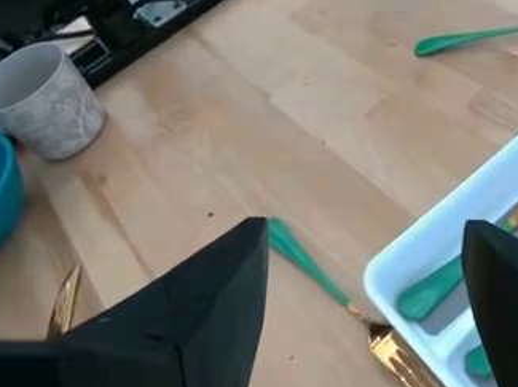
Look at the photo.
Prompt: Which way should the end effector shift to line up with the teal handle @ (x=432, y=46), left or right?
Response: right

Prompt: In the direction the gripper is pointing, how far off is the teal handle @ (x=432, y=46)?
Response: approximately 42.1 cm

